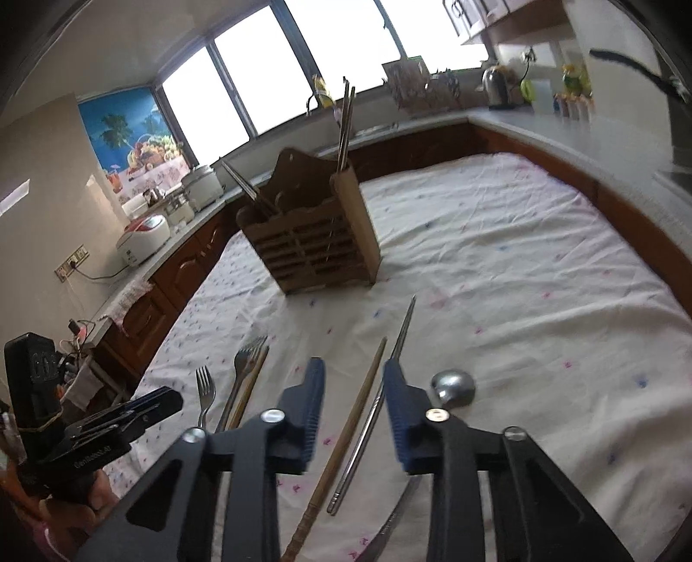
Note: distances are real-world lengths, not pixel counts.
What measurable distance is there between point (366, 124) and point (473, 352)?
180.6cm

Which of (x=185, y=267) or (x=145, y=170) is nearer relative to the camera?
(x=185, y=267)

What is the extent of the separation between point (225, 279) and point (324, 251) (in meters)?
0.32

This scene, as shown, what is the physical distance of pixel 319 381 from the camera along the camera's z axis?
10.2 centimetres

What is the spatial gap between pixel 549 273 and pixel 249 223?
14.37 inches

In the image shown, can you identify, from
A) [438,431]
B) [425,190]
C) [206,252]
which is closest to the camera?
[438,431]

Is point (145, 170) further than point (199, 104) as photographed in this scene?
No

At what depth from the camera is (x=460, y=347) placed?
213mm

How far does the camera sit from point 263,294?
41.1cm

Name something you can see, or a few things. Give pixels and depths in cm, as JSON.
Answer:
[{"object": "metal chopstick", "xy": [400, 333], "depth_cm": 25.2}, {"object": "slatted wooden utensil holder", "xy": [312, 237], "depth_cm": 30.5}, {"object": "spoon", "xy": [452, 387], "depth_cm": 18.3}]

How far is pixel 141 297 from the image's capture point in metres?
0.84

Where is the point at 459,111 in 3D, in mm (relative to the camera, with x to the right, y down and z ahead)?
(604, -1021, 1129)

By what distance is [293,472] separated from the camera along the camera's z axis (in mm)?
65

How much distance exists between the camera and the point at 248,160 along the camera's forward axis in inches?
72.39

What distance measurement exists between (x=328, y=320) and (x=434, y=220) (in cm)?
22.8

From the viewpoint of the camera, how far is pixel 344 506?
0.14 meters

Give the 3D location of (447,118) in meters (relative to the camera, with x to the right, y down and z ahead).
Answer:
(0.465, -0.858, 1.018)

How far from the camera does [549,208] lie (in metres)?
0.30
